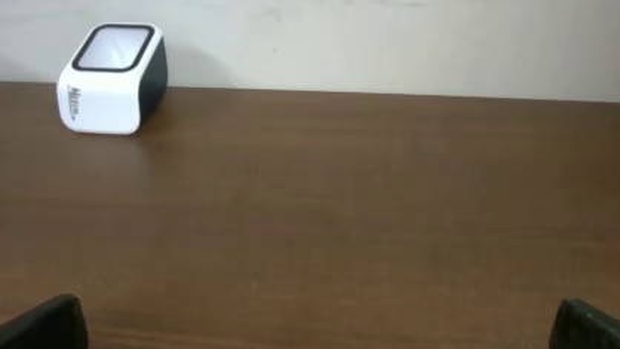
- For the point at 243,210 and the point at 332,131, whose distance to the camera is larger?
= point at 332,131
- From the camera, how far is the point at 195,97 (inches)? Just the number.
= 23.9
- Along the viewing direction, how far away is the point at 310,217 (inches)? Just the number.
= 15.9
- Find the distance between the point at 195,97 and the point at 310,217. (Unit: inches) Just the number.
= 11.2
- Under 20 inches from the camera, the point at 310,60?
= no
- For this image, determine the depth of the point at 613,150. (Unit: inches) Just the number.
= 19.6
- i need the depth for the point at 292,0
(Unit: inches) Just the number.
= 22.4
